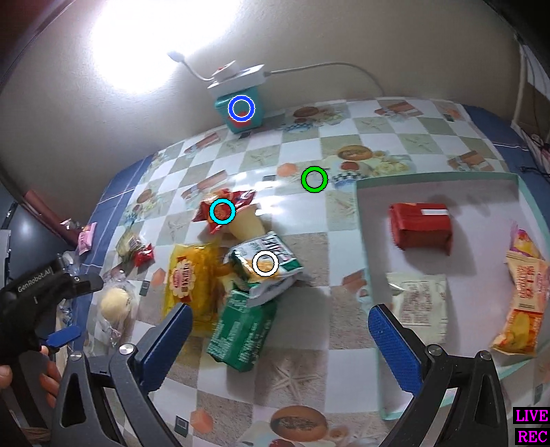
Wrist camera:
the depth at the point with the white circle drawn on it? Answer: 18.5 cm
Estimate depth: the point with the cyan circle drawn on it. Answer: 23.1 cm
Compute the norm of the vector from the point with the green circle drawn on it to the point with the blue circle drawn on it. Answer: 22.5 cm
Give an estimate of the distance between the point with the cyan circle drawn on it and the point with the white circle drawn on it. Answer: 8.7 cm
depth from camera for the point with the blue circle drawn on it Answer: 34.6 cm
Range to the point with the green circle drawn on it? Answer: 27.2 cm
